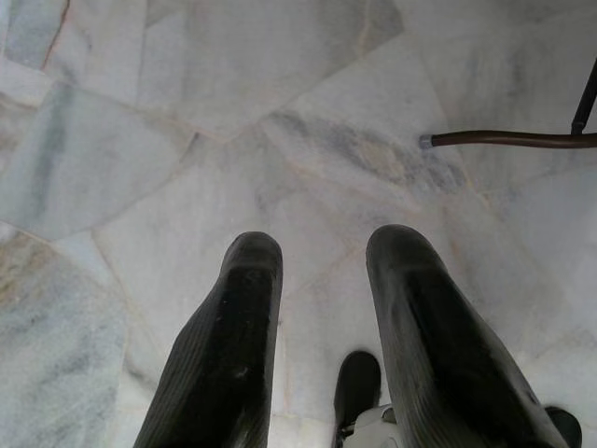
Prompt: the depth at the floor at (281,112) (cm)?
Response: 74.0

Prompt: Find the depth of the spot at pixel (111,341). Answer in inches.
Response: 26.4

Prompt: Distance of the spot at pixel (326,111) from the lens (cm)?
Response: 73.3

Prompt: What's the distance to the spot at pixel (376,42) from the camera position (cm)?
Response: 76.4

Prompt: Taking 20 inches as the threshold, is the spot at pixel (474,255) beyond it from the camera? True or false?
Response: True.

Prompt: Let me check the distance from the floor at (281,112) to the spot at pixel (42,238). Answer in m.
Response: 0.512

